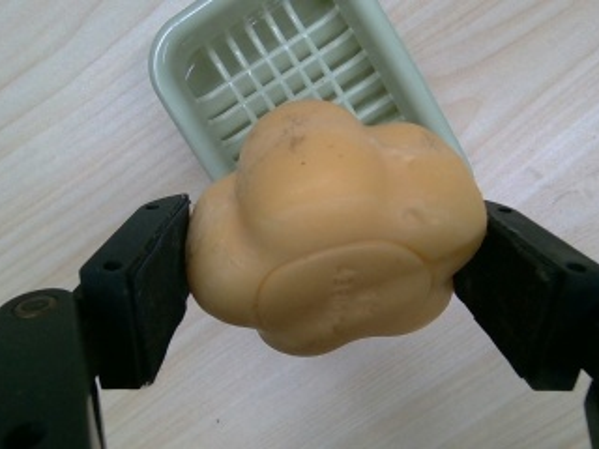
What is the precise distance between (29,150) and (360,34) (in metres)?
0.155

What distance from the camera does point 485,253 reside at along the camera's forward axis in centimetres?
9.0

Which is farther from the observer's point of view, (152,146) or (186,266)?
(152,146)

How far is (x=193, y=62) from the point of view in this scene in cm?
15.6

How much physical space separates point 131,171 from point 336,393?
14.4cm

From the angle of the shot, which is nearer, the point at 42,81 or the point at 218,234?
the point at 218,234

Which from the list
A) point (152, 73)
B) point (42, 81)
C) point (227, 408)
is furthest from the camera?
point (227, 408)

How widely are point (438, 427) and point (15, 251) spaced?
0.223 metres

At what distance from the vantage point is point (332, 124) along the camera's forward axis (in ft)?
0.256

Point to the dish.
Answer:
(180, 57)

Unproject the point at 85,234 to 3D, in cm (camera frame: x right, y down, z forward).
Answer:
(-10.0, 0.5, 18.8)

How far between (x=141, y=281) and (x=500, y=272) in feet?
0.232

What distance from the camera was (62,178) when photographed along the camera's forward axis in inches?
7.25

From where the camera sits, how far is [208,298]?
0.084 metres

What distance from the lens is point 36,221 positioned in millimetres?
187

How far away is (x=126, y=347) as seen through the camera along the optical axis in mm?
71

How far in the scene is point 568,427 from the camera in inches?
8.03

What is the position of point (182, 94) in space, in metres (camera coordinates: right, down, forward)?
(-0.044, -0.049, 0.151)
